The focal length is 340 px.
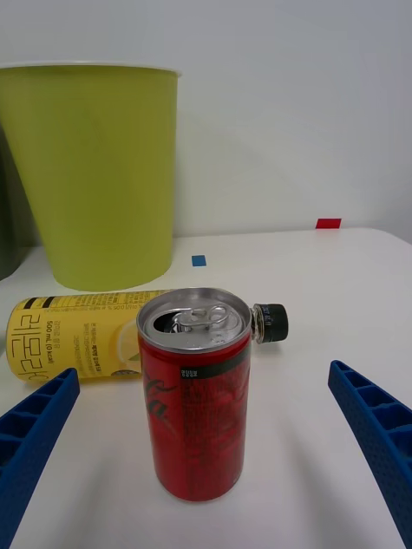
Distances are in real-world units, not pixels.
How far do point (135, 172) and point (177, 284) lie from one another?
139 millimetres

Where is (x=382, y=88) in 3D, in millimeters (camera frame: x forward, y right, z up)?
(505, 263, 279)

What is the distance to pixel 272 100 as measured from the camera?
49.4 cm

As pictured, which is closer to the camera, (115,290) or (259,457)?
(259,457)

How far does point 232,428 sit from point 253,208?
45.2 centimetres

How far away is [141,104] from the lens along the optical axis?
32.2 cm

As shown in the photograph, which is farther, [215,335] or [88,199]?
[88,199]

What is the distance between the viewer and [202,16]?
0.437 meters

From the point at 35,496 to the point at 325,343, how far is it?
0.243 metres

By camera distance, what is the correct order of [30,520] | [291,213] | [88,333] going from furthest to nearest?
[291,213] > [88,333] > [30,520]

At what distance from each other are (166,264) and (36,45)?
1.068ft

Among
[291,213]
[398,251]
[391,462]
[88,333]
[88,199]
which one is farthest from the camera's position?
[291,213]

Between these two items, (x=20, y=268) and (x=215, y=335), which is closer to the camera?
(x=215, y=335)

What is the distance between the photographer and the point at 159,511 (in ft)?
0.583

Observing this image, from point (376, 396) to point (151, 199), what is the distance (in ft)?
1.018

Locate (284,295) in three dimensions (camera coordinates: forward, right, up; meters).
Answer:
(0.387, 0.089, -0.024)

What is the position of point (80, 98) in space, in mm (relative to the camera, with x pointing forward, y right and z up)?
(295, -110, 154)

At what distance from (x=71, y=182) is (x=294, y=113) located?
349 millimetres

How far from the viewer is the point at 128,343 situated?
0.238 metres

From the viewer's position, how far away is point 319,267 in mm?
455

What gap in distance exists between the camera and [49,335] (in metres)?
0.234

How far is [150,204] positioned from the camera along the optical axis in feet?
1.244

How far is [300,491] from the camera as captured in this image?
187mm
